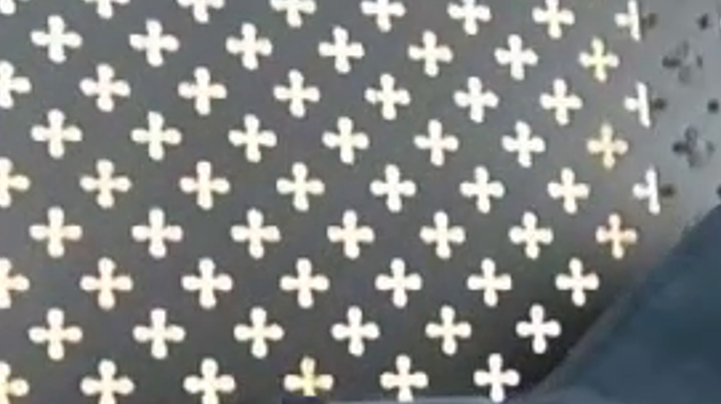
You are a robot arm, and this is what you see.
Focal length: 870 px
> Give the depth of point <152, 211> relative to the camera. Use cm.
13.4 cm
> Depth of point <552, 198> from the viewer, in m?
0.156 m
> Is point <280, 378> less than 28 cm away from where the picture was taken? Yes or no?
yes
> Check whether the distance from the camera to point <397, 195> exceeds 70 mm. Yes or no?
yes
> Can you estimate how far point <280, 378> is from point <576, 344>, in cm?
5.1 cm
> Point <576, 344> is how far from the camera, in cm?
15.1 cm
